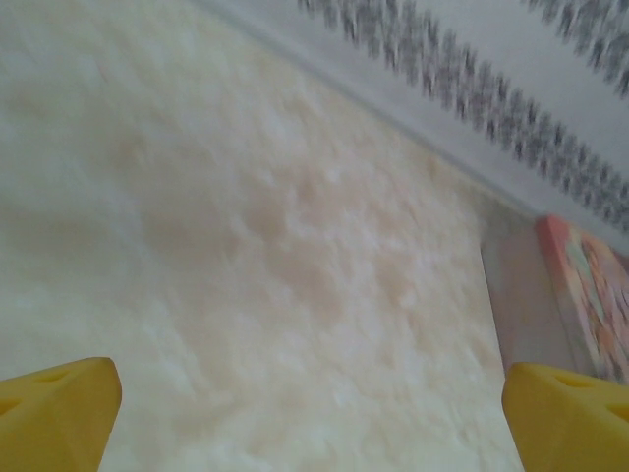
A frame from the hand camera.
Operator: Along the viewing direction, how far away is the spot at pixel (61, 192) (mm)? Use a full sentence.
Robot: The spot at pixel (61, 192) sits 234 mm from the camera.
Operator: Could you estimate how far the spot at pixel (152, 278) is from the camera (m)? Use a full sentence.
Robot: The depth of the spot at pixel (152, 278) is 0.242 m.
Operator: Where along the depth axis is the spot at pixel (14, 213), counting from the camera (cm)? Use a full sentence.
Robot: The depth of the spot at pixel (14, 213) is 21.5 cm.
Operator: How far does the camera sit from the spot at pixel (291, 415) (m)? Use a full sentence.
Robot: Looking through the camera, the spot at pixel (291, 415) is about 0.254 m away.
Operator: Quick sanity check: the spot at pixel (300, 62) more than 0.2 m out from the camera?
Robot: yep
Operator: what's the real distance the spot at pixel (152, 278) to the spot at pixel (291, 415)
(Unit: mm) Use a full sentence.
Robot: The real-world distance between the spot at pixel (152, 278) and the spot at pixel (291, 415) is approximately 126 mm.
